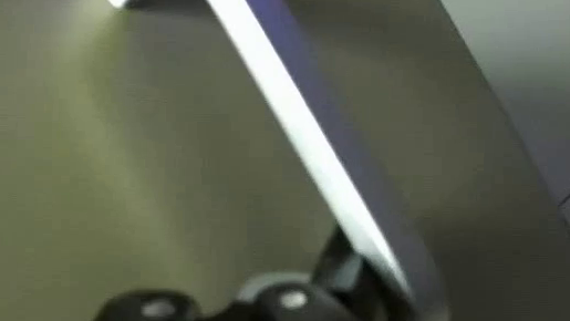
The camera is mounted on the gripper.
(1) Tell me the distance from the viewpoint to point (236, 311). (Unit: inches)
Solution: 4.9
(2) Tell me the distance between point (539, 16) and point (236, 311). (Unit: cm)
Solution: 99.7
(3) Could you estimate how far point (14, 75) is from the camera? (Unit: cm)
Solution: 16.3
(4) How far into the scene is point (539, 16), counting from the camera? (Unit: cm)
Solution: 103.8
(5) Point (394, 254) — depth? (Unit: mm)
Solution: 139
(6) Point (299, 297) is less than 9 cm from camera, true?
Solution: No.
